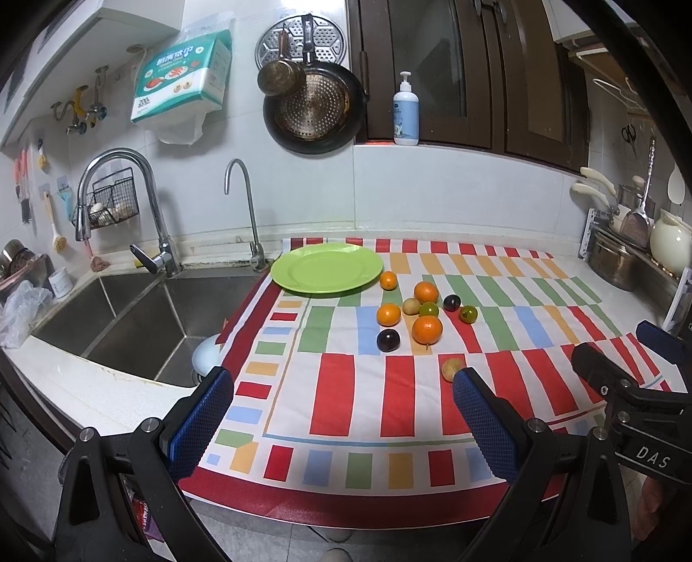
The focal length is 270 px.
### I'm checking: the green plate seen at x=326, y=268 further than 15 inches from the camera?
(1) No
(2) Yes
2

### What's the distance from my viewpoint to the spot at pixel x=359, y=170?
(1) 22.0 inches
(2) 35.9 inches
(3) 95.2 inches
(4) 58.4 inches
1

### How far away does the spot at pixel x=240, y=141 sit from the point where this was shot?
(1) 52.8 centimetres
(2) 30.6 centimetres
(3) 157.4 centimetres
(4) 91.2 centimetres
1

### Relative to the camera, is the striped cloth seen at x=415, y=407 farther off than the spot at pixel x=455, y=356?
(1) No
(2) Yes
1

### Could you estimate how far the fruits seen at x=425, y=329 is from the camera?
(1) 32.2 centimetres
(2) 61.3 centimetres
1

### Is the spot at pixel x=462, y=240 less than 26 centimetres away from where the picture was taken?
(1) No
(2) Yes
1

